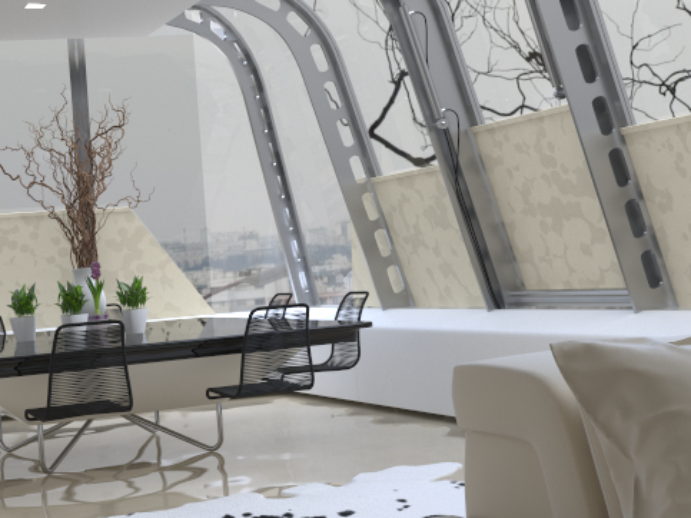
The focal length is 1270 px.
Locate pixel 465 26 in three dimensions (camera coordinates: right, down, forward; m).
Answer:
(0.75, -1.46, 7.93)

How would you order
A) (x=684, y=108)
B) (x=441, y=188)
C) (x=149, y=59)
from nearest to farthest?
1. (x=684, y=108)
2. (x=441, y=188)
3. (x=149, y=59)

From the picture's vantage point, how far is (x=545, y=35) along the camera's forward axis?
6821 millimetres

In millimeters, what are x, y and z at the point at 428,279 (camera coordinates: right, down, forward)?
(618, 154, 9416)

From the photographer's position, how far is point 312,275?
11456mm

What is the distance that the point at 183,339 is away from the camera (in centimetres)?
686

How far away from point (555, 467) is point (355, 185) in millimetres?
6910

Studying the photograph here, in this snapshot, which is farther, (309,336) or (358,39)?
(358,39)

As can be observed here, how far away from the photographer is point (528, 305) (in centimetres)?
814

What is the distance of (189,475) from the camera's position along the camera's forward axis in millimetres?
7043

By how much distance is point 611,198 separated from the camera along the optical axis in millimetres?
6853

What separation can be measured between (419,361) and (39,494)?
9.45 feet

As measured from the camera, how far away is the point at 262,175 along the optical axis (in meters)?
11.2

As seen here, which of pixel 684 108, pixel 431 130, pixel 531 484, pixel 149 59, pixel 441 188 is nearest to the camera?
pixel 531 484

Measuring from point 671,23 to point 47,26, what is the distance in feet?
14.9

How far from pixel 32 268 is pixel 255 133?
2232 mm

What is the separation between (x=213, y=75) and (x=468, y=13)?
357cm

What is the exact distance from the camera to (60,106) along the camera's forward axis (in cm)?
1070

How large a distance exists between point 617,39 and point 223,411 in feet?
15.7

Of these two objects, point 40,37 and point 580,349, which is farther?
point 40,37

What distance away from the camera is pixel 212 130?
11018 mm

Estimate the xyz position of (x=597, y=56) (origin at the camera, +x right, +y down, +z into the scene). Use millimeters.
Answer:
(1369, -1100, 6844)

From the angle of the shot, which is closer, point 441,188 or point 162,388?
point 162,388
